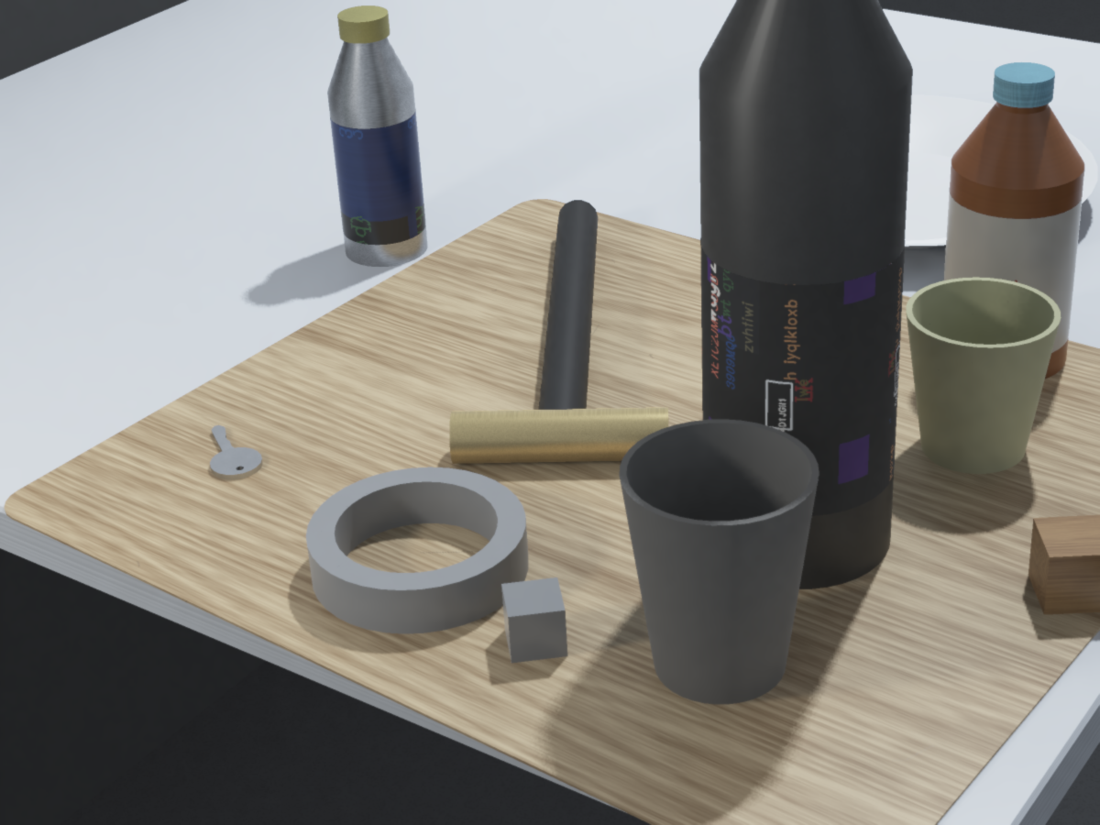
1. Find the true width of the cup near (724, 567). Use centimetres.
6.9 cm
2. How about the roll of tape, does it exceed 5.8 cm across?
Yes
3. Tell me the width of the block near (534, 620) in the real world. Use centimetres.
2.7 cm
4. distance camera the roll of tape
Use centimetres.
85.8 cm
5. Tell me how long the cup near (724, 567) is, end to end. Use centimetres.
11.8 cm
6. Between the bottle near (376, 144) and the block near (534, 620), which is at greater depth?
The bottle
